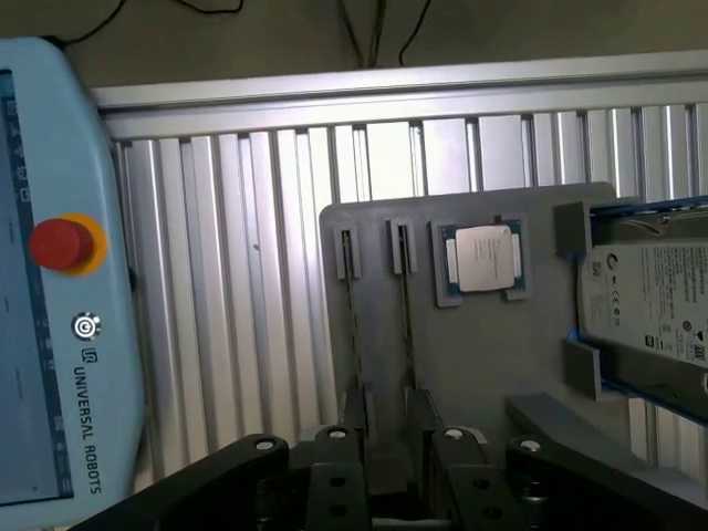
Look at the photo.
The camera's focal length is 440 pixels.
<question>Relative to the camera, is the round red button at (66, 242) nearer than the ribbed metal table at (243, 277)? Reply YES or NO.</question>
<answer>YES</answer>
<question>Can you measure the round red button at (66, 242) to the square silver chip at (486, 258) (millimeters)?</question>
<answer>251 millimeters</answer>
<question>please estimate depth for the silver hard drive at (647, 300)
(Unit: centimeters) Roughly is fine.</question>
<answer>23 centimeters</answer>
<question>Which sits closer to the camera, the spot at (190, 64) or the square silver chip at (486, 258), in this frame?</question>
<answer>The square silver chip at (486, 258)</answer>
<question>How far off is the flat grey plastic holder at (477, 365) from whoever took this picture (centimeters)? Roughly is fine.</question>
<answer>30 centimeters</answer>
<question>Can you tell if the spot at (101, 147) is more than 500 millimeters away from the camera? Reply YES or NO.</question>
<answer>NO</answer>
